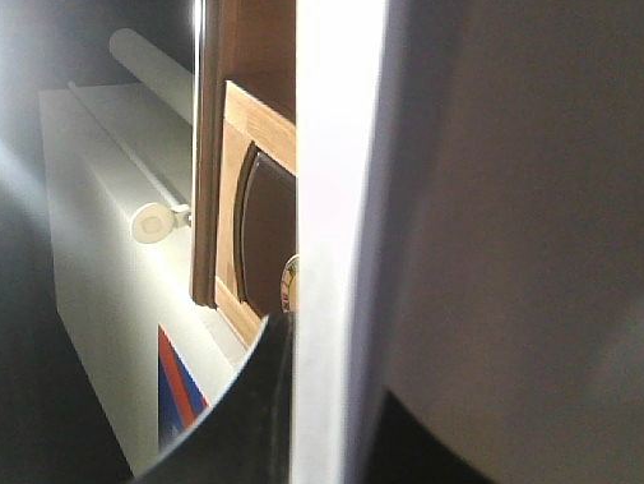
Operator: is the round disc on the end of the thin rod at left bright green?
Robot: no, it's off-white
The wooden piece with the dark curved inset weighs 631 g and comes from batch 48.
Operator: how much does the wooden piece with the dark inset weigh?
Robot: 631 g
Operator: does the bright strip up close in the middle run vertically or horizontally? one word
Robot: Vertically
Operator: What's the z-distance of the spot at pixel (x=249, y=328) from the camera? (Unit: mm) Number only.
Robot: 1151
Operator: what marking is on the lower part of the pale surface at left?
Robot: It has slanted red and blue bands.
